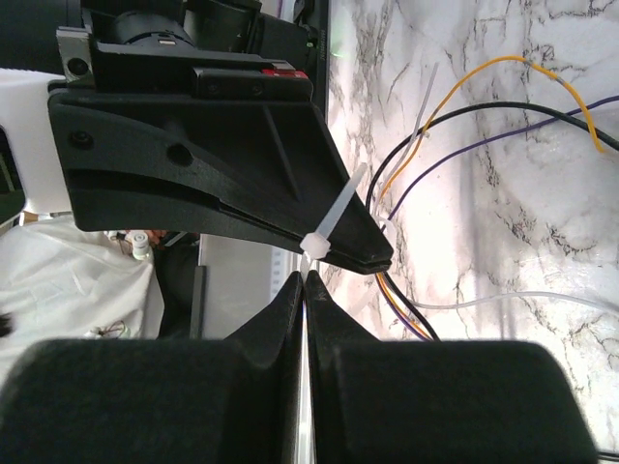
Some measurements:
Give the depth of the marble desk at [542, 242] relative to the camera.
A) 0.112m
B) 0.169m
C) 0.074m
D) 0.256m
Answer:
B) 0.169m
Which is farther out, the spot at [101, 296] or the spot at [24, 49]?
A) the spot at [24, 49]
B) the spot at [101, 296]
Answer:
B) the spot at [101, 296]
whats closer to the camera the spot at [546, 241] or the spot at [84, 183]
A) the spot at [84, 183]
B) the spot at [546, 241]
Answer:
A) the spot at [84, 183]
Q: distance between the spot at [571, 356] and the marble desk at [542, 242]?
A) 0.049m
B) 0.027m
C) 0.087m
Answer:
A) 0.049m
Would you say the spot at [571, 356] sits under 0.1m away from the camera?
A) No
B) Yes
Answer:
A) No
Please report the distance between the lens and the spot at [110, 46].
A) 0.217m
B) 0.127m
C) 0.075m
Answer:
B) 0.127m
